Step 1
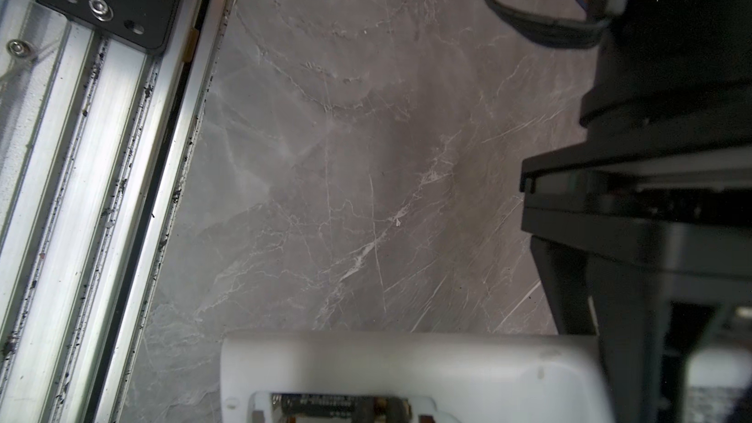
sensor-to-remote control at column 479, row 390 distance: 8.1 cm
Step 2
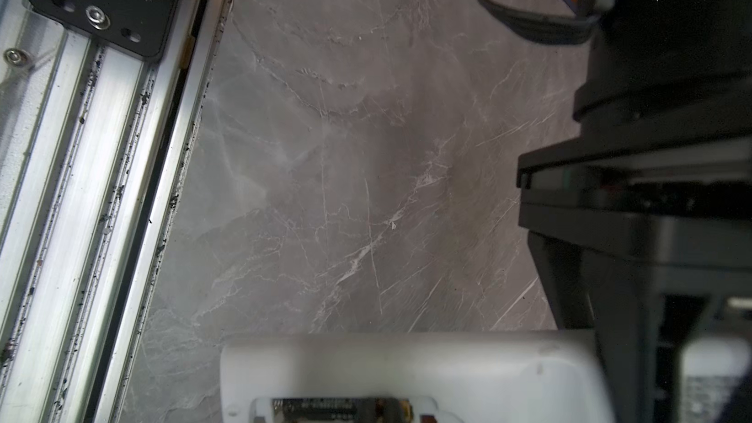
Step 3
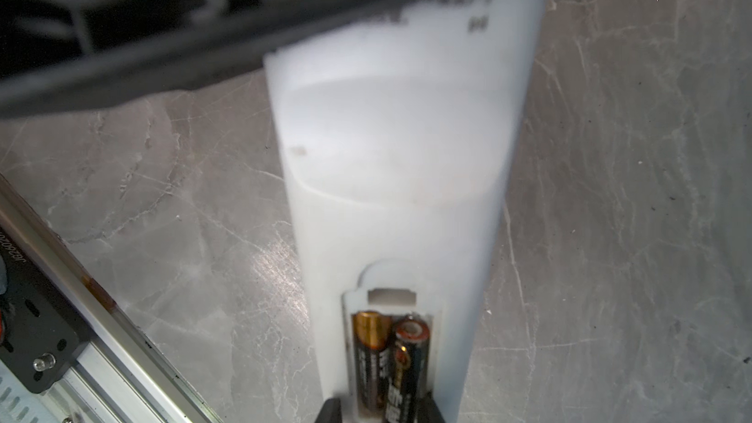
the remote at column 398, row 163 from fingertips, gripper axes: Right: 0.4 cm, up: 7.3 cm, back: 0.2 cm
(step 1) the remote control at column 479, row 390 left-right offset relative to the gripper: Right: 2.6 cm
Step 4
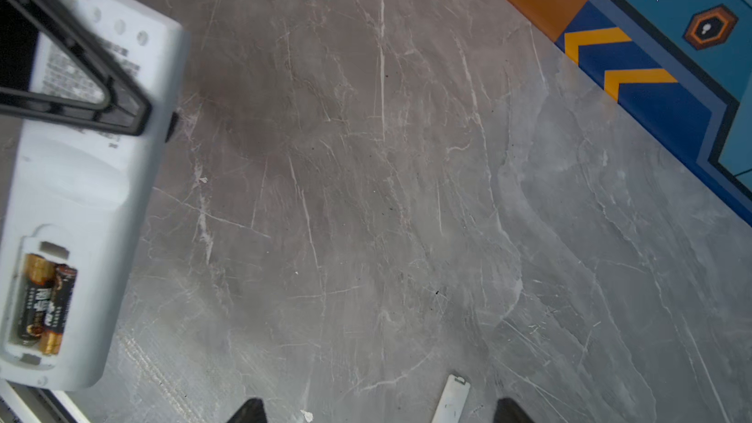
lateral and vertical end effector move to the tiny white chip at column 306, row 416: Left: 7.1 cm, down: 18.3 cm
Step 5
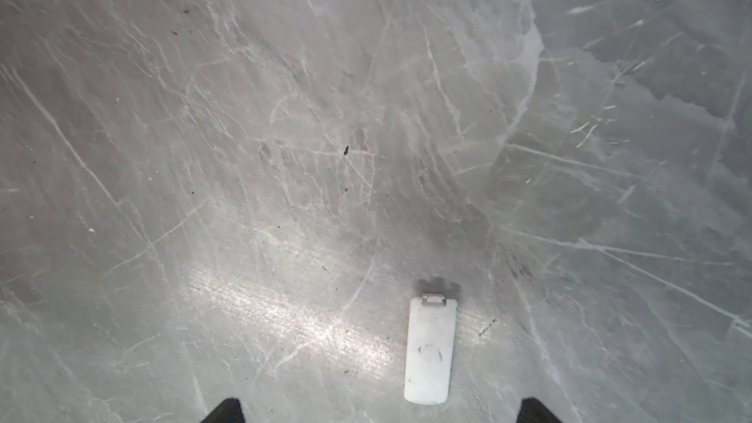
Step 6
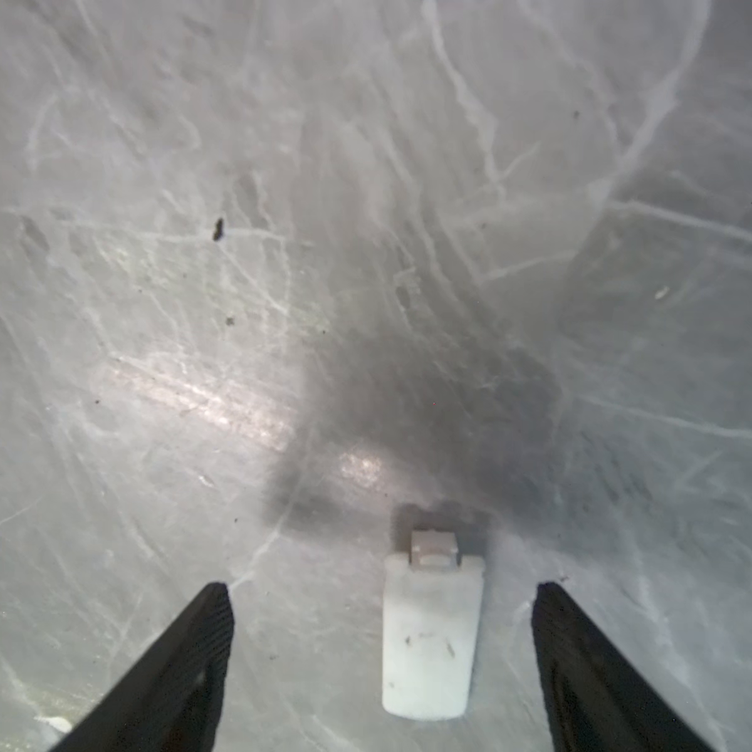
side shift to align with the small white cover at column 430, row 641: Right: 1.2 cm
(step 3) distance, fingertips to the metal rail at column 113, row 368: 27.0 cm
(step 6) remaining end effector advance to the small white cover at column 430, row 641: 0.7 cm
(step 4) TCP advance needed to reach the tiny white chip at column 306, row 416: 12.7 cm
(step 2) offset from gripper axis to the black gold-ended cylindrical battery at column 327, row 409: Left: 1.6 cm, up: 0.2 cm
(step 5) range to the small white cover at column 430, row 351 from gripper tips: 7.6 cm
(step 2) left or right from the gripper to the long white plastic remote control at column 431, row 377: Right
